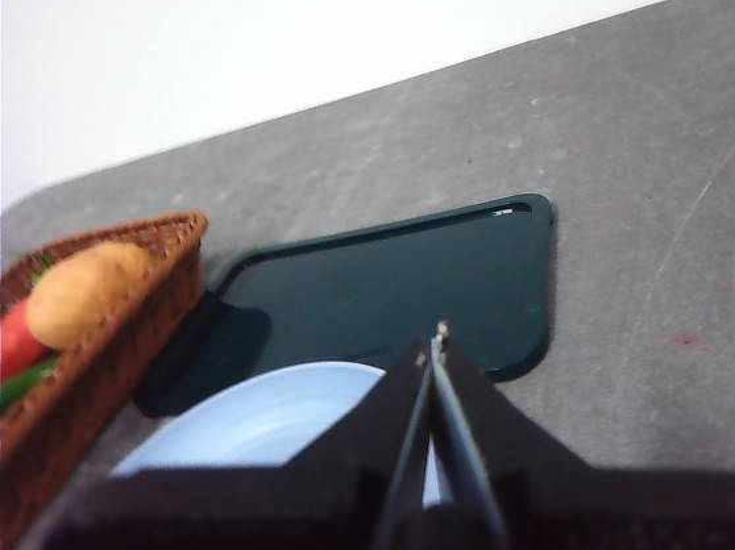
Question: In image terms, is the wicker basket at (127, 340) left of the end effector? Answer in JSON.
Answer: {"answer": true}

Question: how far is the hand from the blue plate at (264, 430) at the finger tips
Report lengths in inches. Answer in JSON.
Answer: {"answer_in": 8.8}

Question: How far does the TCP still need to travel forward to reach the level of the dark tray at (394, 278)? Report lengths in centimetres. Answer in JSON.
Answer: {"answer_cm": 24.6}

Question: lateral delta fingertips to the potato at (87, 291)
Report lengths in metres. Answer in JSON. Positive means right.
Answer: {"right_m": -0.236}

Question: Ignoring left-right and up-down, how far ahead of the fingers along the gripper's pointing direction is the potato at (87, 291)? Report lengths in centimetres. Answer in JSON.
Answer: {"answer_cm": 25.4}

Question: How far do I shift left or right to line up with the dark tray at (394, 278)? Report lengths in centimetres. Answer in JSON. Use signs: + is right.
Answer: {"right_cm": -2.4}

